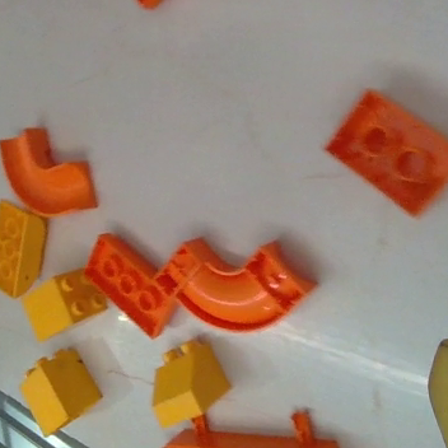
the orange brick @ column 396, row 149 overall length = 4.7cm.
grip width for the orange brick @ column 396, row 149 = 3.1cm.
